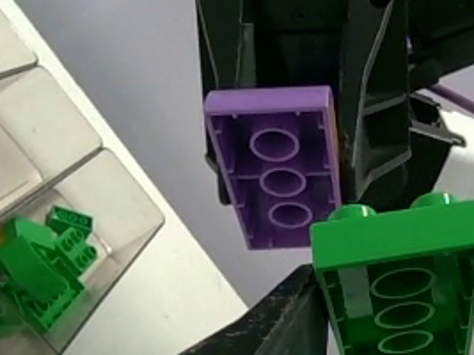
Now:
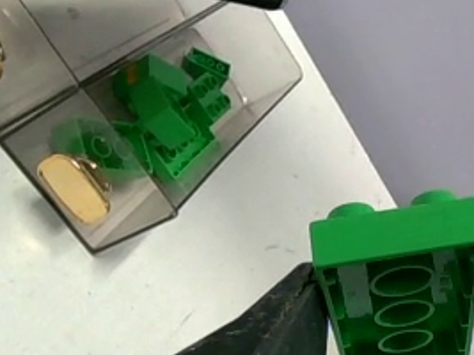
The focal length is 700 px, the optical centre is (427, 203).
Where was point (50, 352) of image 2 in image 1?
out of view
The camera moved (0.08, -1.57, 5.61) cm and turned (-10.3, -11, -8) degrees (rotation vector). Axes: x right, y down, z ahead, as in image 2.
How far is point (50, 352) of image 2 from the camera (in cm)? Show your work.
In image 1: out of view, so can't triangulate
Depth ≈ 34.6 cm
